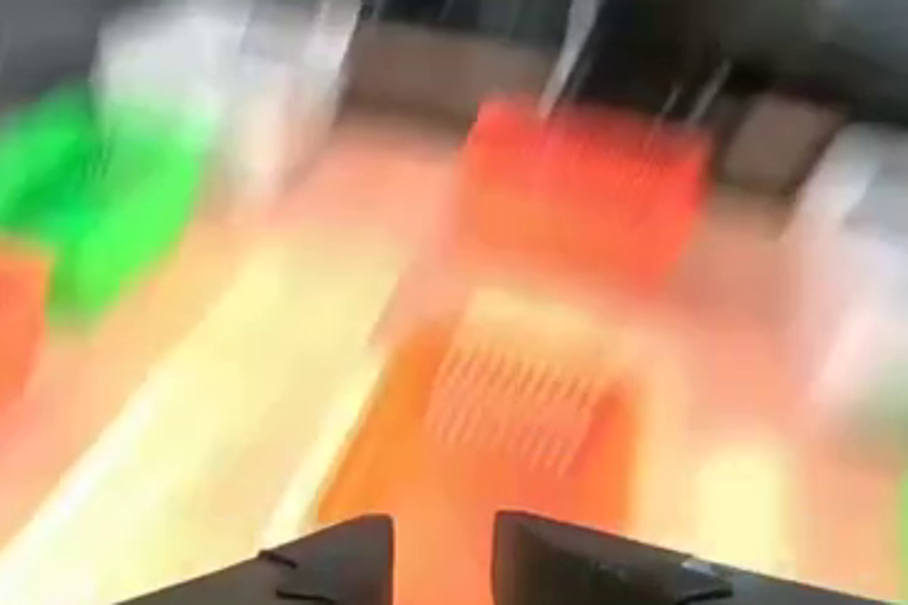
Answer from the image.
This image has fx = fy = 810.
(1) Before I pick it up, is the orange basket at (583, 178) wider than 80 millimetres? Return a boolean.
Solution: True
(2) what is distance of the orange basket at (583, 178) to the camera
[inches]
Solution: Approximately 23.6 inches
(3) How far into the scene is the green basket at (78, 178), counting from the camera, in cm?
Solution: Approximately 53.3 centimetres
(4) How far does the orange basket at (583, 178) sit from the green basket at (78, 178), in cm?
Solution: Approximately 35.9 centimetres
